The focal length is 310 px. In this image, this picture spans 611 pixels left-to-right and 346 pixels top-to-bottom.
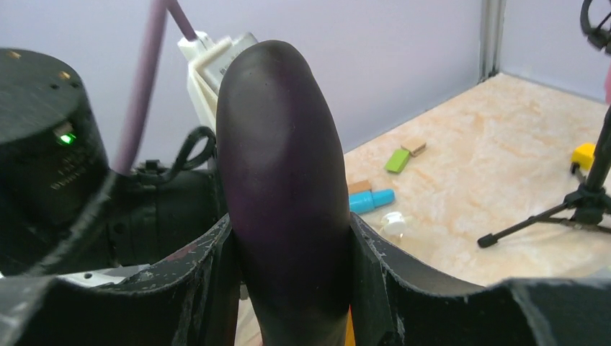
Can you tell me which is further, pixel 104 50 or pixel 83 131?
pixel 104 50

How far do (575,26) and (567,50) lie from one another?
0.043m

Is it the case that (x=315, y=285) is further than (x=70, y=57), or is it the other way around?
(x=70, y=57)

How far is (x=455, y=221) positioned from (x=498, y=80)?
40.1 cm

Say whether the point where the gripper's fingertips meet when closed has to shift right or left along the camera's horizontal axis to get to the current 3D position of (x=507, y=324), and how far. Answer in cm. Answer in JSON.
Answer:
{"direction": "right", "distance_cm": 2.8}

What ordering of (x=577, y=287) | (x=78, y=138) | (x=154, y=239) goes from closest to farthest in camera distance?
(x=577, y=287) < (x=78, y=138) < (x=154, y=239)

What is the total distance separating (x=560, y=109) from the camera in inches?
21.28

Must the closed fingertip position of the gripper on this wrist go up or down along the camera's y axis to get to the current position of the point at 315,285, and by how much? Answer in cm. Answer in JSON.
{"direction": "down", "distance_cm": 1.8}

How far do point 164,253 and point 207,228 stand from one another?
0.089 ft

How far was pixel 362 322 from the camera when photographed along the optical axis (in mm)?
102

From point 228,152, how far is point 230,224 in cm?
3.2

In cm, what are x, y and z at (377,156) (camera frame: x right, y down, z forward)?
(13.6, -3.6, 59.4)

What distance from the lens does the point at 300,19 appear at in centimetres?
51.9

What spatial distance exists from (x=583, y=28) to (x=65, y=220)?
437 mm

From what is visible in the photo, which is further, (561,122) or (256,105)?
(561,122)

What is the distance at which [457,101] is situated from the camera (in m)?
0.647

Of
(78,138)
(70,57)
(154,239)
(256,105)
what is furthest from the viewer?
(70,57)

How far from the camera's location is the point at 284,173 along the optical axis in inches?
3.74

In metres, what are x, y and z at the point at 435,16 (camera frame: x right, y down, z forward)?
(0.255, -0.312, 0.606)

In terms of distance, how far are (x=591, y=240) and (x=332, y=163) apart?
430mm

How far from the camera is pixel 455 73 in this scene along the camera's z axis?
2.289ft

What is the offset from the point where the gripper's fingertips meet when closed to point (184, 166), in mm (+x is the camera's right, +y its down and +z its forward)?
(-69, -25, 38)

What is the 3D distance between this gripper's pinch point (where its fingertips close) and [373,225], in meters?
0.347

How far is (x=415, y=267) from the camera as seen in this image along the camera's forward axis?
82 mm

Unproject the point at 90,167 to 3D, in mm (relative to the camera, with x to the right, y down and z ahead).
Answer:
(-90, -3, 129)

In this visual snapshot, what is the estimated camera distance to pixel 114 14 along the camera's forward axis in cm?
42.7

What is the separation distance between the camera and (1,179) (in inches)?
4.19
